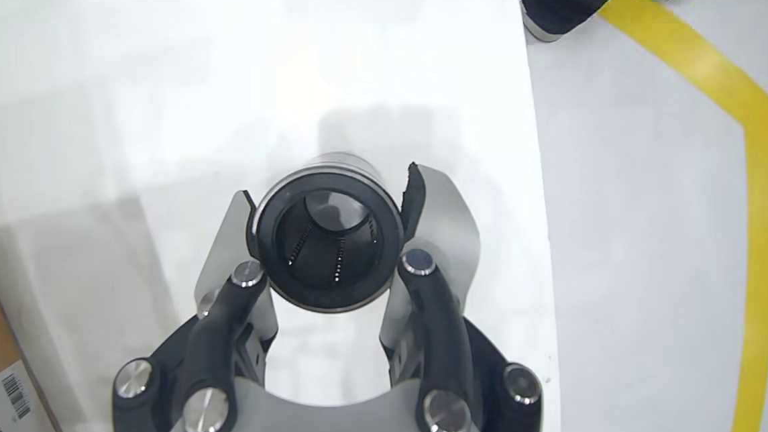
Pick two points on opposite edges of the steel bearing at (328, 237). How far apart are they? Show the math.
Physical size: about 4.8 cm
Endpoints: (287, 176), (371, 302)
Size in the image = sqrt((371 - 287)^2 + (302 - 176)^2) = 151 px
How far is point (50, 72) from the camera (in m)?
0.177
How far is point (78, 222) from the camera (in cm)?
19.4
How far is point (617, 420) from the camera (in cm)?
78.7
